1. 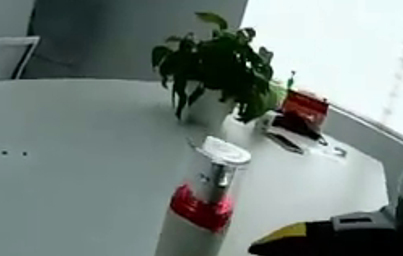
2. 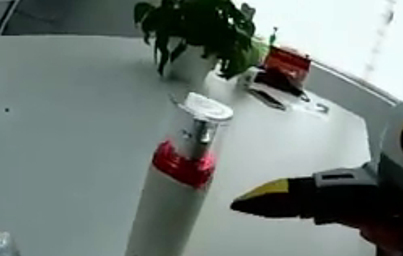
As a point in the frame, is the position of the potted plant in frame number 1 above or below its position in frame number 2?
below
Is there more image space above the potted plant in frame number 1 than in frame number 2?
yes
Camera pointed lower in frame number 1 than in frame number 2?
no
